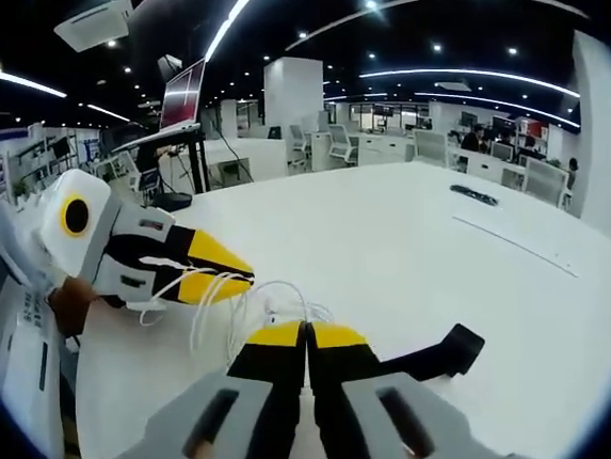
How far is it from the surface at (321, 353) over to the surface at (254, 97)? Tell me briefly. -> About 6260 mm, straight-line.
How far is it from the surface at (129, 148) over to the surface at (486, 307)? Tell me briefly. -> About 806 mm, straight-line.
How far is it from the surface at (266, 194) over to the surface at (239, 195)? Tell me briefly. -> About 64 mm, straight-line.
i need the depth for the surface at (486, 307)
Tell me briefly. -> About 166 mm from the camera.
